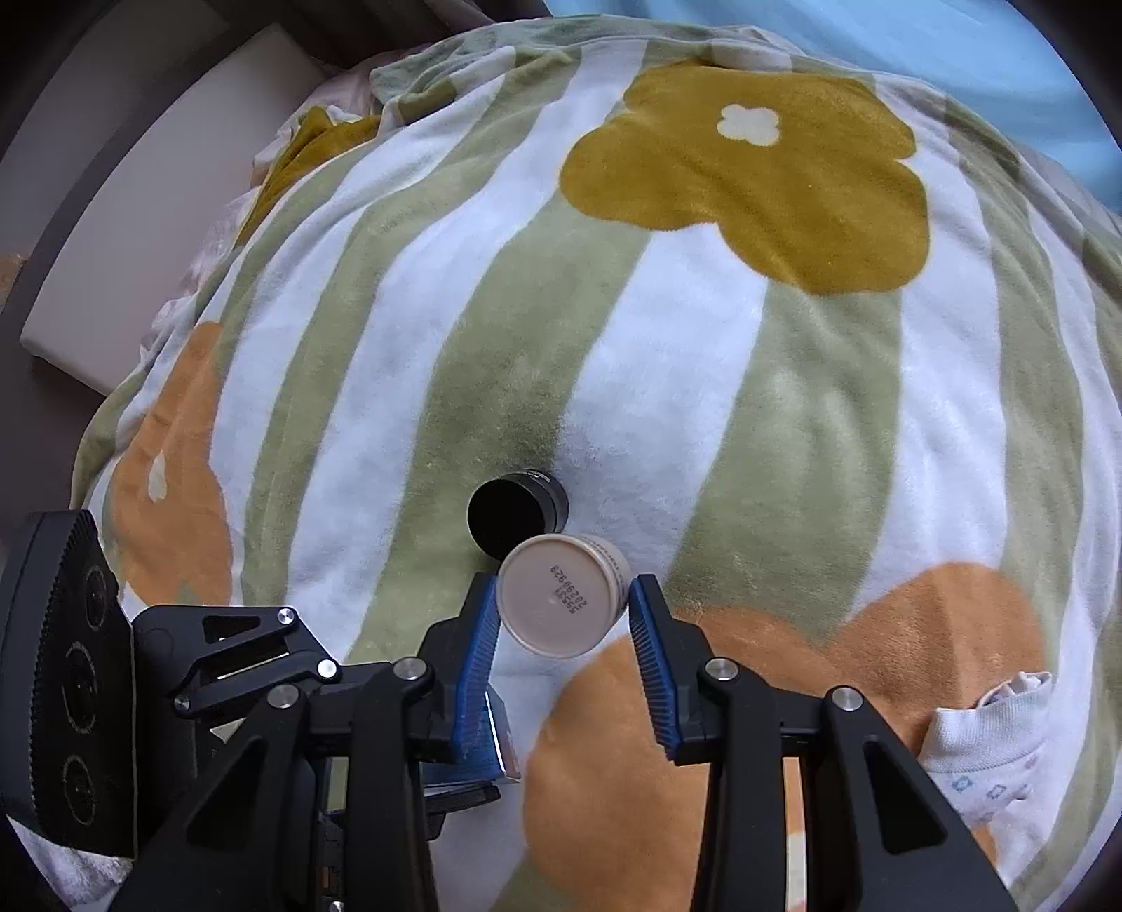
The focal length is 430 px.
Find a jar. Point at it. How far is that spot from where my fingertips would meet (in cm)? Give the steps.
Where the fingertips would meet: at (564, 596), depth: about 12.9 cm
Jar: at (516, 520), depth: about 17.1 cm
Forward = object depth - fingertip depth = 17.1 - 12.9 = 4.2 cm
Right of the fingertips: about -1.9 cm
Down from the fingertips: about -2.0 cm
Distance = sqrt(forward^2 + right^2 + down^2) = sqrt(4.2^2 + (-1.9)^2 + (-2.0)^2) = 5.0 cm
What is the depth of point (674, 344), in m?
0.18
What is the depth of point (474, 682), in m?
0.08
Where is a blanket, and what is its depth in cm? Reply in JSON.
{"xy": [702, 351], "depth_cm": 17.3}
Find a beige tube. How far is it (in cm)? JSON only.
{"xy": [562, 604], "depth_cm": 11.1}
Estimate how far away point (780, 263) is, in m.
0.17
